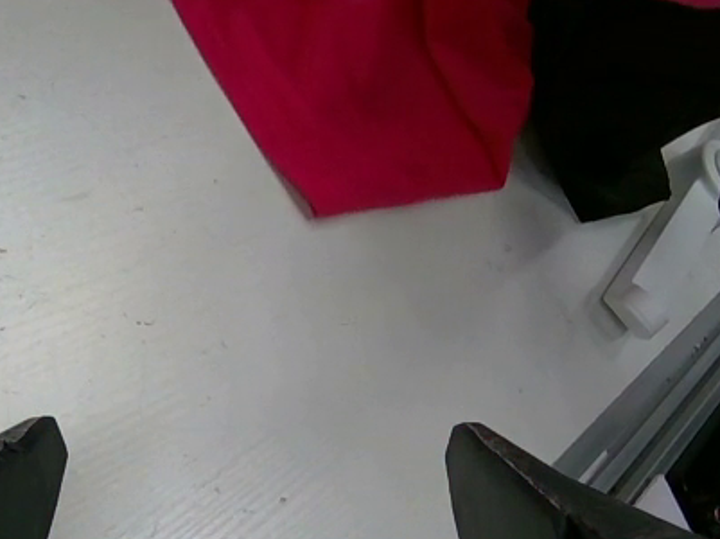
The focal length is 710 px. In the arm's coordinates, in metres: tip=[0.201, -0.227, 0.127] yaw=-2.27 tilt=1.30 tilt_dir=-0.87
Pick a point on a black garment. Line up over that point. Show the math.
Black garment: pixel (636, 70)
Going straight down, the gripper lands at: (90, 508)
Gap right in the image ≈ 0.245 m
Gap up in the image ≈ 0.239 m
Image right, in the arm's axes = (cos(yaw), sin(yaw)) = (cos(-2.27), sin(-2.27)) = (-0.644, -0.765)
Image up, in the arm's axes = (-sin(yaw), cos(yaw)) = (0.765, -0.644)
Move = gap right × image right + gap up × image up = 0.245 × (-0.644, -0.765) + 0.239 × (0.765, -0.644) = (0.025, -0.341) m
New position = tip + move = (0.201, -0.227) + (0.025, -0.341) = (0.226, -0.568) m
Distance to move = √(0.025² + (-0.341)²) = 0.342 m
Already lined up (within 0.02 m)? 0.342 ≥ 0.02, so no
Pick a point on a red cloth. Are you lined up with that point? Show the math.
Red cloth: pixel (365, 44)
Going straight down, the gripper lands at: (90, 508)
Gap right in the image ≈ 0.114 m
Gap up in the image ≈ 0.245 m
Image right, in the arm's axes = (cos(yaw), sin(yaw)) = (cos(-2.27), sin(-2.27)) = (-0.644, -0.765)
Image up, in the arm's axes = (-sin(yaw), cos(yaw)) = (0.765, -0.644)
Move = gap right × image right + gap up × image up = 0.114 × (-0.644, -0.765) + 0.245 × (0.765, -0.644) = (0.114, -0.245) m
New position = tip + move = (0.201, -0.227) + (0.114, -0.245) = (0.315, -0.472) m
Distance to move = √(0.114² + (-0.245)²) = 0.270 m
Lined up (within 0.02 m)? 0.270 ≥ 0.02, so no
